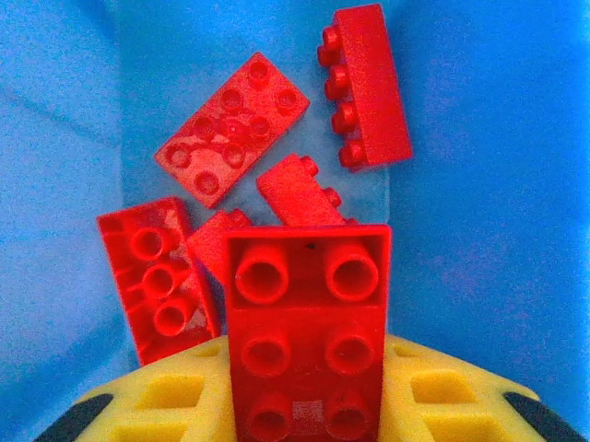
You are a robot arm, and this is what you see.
**Question:** will need to grip the red rectangular plastic brick located at <230, 133>, how wide is it
Report lengths in centimetres. Leave out the unit.
**Answer:** 3.2

**Question:** real length of the red rectangular plastic brick located at <230, 133>? Report lengths in centimetres. Leave out the unit.
**Answer:** 6.3

